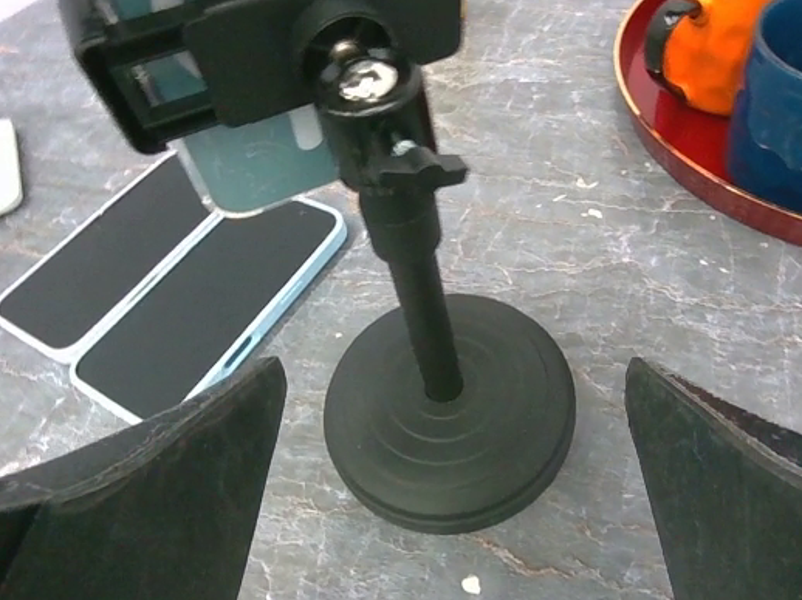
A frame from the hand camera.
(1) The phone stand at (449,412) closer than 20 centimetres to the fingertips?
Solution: Yep.
